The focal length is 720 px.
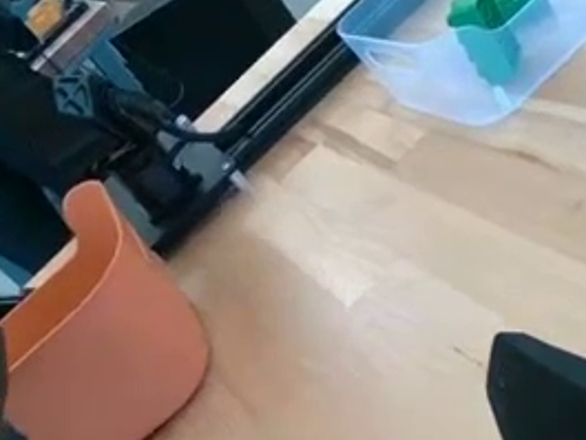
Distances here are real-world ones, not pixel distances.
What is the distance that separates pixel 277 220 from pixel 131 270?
176 millimetres

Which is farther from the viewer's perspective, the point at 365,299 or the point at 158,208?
the point at 158,208

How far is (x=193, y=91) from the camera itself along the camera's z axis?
2.52 metres

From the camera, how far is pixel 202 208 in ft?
2.12

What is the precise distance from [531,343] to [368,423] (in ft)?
0.98

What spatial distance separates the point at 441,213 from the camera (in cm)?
47.5

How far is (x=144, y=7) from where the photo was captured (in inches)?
98.74

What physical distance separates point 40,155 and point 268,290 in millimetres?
231

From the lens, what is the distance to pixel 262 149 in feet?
2.20

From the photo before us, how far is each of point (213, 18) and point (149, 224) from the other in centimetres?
188.0

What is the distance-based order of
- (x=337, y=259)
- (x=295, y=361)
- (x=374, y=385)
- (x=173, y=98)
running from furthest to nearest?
1. (x=173, y=98)
2. (x=337, y=259)
3. (x=295, y=361)
4. (x=374, y=385)

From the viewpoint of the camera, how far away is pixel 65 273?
0.56 metres

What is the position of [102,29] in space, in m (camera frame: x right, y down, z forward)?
(-0.479, -0.478, 1.754)

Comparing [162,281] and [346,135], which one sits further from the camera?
[346,135]

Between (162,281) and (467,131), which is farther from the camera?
(467,131)

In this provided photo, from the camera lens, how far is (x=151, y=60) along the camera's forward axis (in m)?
2.46

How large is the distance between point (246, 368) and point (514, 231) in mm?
186

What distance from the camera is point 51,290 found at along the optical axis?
0.57 metres

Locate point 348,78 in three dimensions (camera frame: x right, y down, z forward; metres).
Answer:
(0.048, -0.131, 0.680)

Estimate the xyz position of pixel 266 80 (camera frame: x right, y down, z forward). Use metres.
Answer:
(-0.031, -0.149, 0.776)

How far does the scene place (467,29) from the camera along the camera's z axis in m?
0.47

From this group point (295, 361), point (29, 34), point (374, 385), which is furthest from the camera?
point (29, 34)

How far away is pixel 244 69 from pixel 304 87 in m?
1.86
